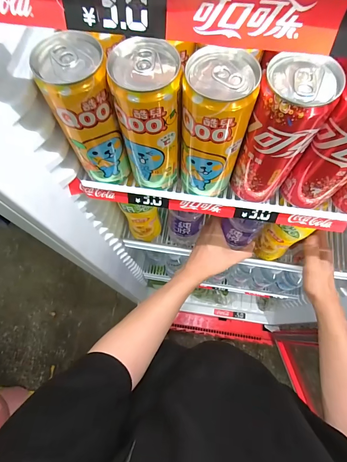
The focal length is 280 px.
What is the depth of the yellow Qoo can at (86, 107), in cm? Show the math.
Endpoints: (63, 31), (97, 181)
True size ≈ 14.7 cm
Apparent size = √((97 − 63)² + (181 − 31)²) = 154 px
Distance = focal length × true size ÷ apparent size = 280 × 14.7 ÷ 154 = 26.7 cm
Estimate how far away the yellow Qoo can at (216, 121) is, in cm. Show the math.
Endpoints: (223, 46), (208, 196)
True size ≈ 13.8 cm
Apparent size = √((223 − 208)² + (196 − 46)²) = 151 px
Distance = focal length × true size ÷ apparent size = 280 × 13.8 ÷ 151 = 25.6 cm
